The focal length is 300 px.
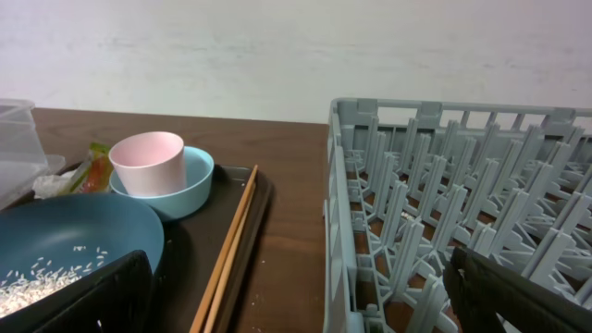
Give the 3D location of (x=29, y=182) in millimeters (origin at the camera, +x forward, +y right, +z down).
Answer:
(410, -365, 25)

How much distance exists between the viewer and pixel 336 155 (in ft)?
0.97

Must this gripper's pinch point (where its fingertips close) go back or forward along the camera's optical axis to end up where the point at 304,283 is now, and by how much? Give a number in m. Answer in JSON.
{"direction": "forward", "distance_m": 0.193}

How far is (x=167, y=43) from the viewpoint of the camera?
57.6cm

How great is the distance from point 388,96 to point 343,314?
49.6 centimetres

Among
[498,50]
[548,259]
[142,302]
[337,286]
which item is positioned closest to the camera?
[142,302]

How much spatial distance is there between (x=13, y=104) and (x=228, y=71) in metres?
0.33

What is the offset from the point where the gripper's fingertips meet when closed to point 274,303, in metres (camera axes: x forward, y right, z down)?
(0.175, -0.017, 0.090)

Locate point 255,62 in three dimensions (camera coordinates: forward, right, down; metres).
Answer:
(0.575, -0.072, -0.196)

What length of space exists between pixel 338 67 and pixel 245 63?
0.18 metres

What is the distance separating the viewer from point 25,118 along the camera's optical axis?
0.40 metres

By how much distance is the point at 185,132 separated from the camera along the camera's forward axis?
572 millimetres

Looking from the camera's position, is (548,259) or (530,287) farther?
(548,259)

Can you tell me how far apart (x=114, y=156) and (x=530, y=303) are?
349mm

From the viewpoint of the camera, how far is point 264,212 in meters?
0.37

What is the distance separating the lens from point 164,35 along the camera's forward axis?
0.57 meters

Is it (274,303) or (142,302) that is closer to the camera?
(142,302)

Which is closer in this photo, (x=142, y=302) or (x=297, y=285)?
(x=142, y=302)

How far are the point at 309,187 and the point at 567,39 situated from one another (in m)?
0.50

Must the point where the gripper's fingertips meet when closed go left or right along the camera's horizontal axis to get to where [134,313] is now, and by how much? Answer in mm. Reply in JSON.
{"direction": "left", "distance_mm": 46}

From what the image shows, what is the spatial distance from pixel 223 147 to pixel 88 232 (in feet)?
0.83

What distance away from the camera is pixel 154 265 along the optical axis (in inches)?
9.64

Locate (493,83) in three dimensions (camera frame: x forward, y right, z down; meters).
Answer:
(0.545, 0.367, -0.149)

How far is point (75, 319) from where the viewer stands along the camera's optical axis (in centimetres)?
6.4

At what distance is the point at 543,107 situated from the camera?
1.381 ft

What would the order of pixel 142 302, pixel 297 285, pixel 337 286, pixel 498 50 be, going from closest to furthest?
pixel 142 302 < pixel 337 286 < pixel 297 285 < pixel 498 50

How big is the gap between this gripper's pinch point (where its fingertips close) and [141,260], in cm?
4.6
